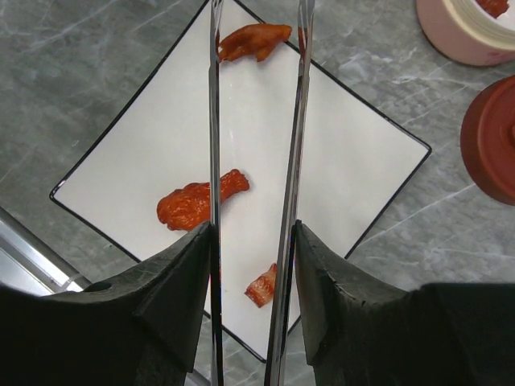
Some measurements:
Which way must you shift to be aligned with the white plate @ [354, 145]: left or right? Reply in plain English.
In this image, the white plate @ [354, 145] sits on the gripper's right.

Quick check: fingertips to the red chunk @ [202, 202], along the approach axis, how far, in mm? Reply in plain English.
In the pointing direction, the distance still to close between the jaws and the red chunk @ [202, 202] is 64 mm.

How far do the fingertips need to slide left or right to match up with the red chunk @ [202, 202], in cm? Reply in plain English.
The arm's lateral step to align the jaws with the red chunk @ [202, 202] is 4.1 cm to the left.

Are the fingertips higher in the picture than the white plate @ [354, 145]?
No.

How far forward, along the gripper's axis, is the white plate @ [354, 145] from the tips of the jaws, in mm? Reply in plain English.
Along the gripper's pointing direction, the white plate @ [354, 145] lies ahead of the fingertips by 112 mm.

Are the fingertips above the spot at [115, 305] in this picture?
Yes.

